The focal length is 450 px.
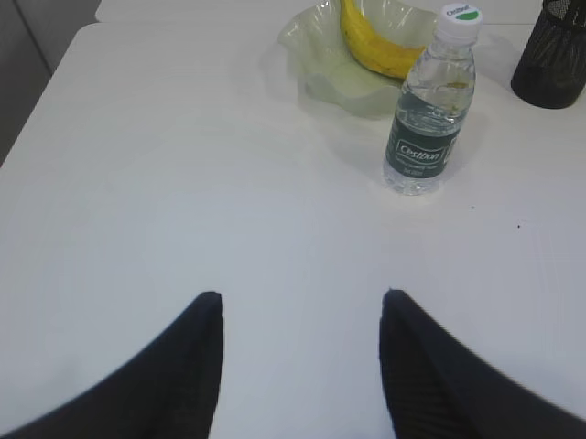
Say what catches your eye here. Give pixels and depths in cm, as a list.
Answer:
- bottle (428, 111): 38.0 cm

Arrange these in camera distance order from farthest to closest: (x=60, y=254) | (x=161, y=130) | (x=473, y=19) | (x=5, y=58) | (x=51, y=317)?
(x=5, y=58)
(x=161, y=130)
(x=60, y=254)
(x=51, y=317)
(x=473, y=19)

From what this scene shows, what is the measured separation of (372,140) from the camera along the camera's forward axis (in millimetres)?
514

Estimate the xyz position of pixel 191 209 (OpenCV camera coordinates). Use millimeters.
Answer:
(-101, 5, 450)

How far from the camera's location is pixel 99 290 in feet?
1.29

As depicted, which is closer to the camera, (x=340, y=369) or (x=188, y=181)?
(x=340, y=369)

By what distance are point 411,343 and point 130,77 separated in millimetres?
581

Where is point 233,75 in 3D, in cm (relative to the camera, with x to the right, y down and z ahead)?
(-7.7, -16.9, 59.1)

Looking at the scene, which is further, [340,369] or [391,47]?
[391,47]

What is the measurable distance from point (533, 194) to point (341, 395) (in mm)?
288

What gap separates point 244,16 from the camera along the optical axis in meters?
0.69

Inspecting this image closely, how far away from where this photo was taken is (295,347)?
1.185ft

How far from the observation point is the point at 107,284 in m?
0.40

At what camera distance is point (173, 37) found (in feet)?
2.12

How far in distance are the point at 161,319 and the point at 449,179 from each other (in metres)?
0.32

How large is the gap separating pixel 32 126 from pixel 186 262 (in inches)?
10.74

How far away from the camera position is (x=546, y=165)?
48.9 cm

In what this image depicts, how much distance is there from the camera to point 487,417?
2.59 inches
